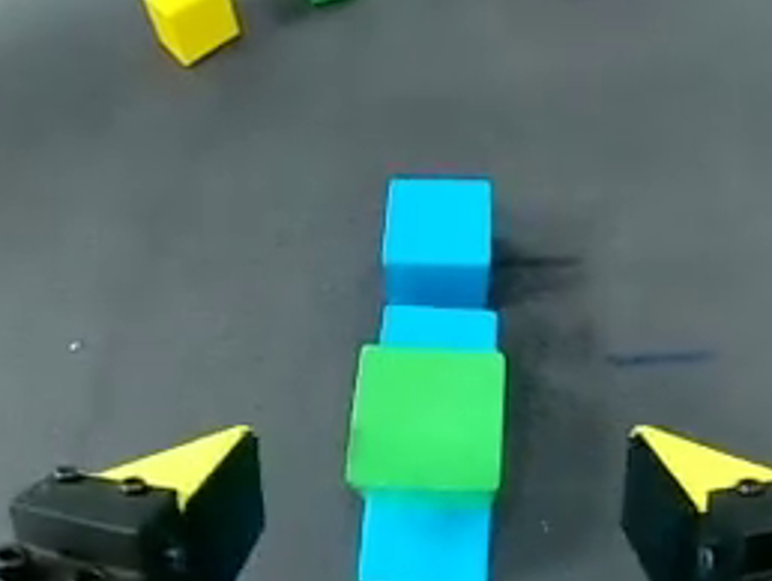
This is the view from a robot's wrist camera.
> Would it be accurate to say the green cube at column 429, row 405 is farther from the camera than the yellow cube at column 190, row 7?
no
> If the image were spun a whole turn in its own plane, would the green cube at column 429, row 405 lie to the left or right of the yellow cube at column 190, row 7?
right
> From the camera's view, which side of the yellow cube at column 190, row 7 should you push, left or right, to slide it away from the green cube at column 429, row 405?
right
